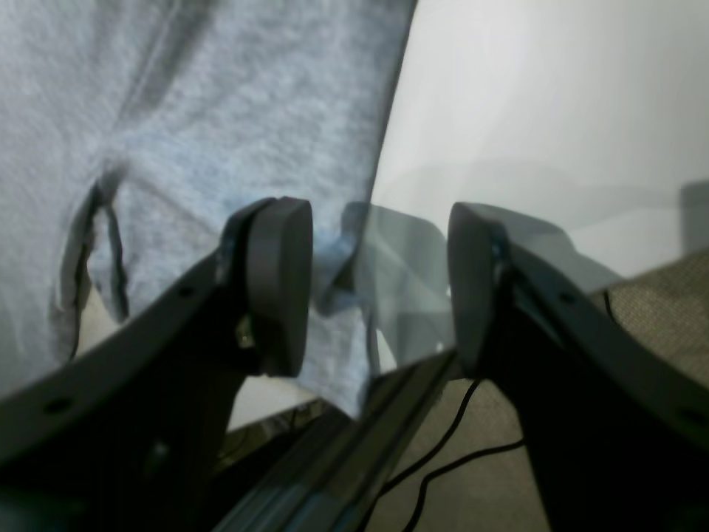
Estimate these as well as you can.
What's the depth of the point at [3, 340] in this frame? 13.9 inches
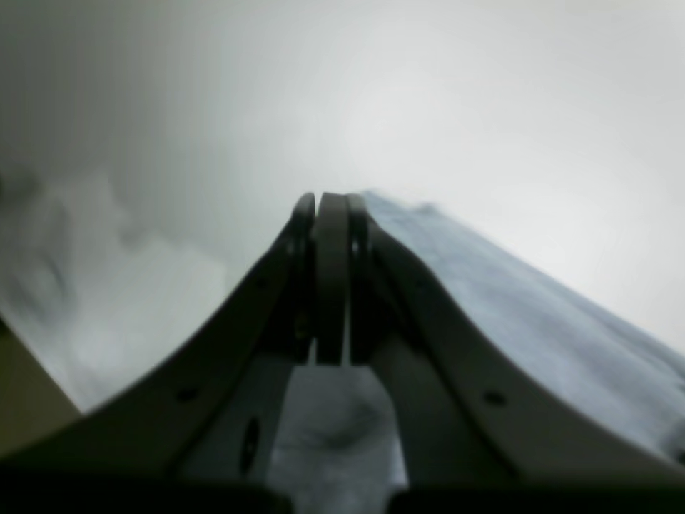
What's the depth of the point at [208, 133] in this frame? 10.2 inches
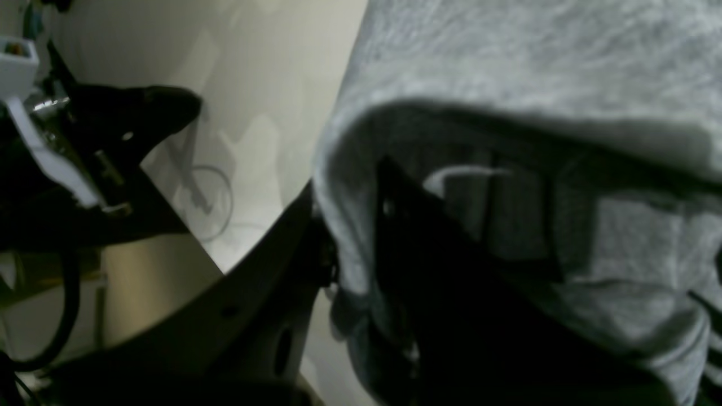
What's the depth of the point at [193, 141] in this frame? 11.5 inches
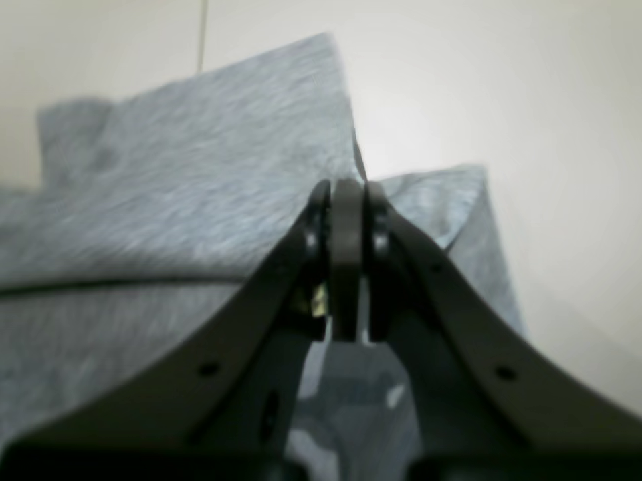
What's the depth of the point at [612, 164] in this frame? 6.5 inches
